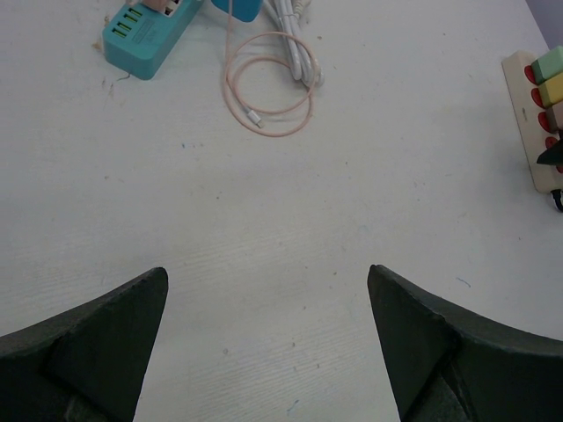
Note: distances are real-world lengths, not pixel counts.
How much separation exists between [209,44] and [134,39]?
9.1 cm

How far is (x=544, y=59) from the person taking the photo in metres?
0.531

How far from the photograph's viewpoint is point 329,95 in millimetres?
432

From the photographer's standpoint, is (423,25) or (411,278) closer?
(411,278)

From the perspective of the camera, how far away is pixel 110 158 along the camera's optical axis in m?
0.315

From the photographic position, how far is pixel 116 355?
3.96 inches

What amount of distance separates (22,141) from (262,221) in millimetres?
223

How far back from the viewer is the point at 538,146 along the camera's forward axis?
54.0cm

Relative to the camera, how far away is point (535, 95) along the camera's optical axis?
21.56 inches

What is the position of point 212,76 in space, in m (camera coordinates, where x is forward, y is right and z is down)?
(0.378, -0.083, -0.152)

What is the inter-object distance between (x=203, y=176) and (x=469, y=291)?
0.347m

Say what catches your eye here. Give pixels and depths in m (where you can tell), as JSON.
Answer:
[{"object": "coiled pink cable", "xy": [227, 88]}, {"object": "teal power strip", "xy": [145, 36], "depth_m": 0.329}]

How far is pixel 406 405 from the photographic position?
0.108 metres

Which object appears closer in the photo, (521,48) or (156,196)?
(156,196)

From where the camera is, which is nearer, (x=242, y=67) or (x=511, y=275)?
(x=242, y=67)

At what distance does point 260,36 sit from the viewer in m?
0.420

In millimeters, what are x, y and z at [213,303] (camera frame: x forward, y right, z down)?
(311, -67, 82)
